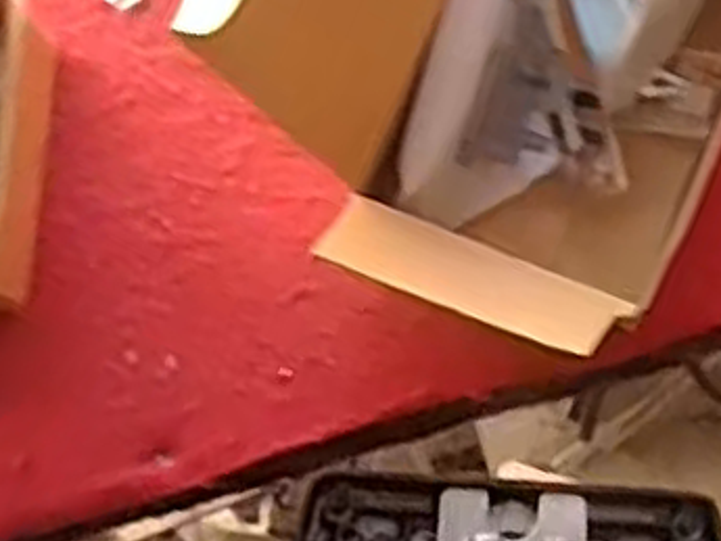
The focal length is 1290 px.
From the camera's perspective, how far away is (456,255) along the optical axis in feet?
1.442

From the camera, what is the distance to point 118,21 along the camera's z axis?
0.540 meters

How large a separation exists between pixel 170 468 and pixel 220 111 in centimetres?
14.2

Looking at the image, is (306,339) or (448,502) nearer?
(448,502)

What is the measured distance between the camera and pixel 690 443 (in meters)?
1.256

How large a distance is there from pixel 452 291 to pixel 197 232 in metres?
0.129

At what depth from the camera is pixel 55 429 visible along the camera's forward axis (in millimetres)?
502

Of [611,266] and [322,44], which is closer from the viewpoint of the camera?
[322,44]

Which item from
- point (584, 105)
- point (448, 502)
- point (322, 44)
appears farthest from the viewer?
point (584, 105)

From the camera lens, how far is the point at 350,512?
31.1 centimetres

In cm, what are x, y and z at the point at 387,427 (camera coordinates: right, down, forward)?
(1.1, 6.0, 49.7)

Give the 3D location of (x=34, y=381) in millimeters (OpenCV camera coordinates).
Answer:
(-124, 42, 511)

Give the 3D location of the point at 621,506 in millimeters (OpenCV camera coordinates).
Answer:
(64, 58, 313)

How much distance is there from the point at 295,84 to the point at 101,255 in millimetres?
142

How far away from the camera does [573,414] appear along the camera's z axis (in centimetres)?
106.0

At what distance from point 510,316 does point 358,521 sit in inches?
5.22

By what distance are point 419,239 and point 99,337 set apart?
14.1 centimetres

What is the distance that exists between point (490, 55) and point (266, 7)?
0.132m

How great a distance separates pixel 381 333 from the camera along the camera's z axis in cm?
49.8

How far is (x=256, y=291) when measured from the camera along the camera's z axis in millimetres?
507

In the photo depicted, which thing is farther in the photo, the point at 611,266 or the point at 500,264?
the point at 611,266

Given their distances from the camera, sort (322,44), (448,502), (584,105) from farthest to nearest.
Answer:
(584,105), (322,44), (448,502)

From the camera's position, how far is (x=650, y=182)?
0.498m
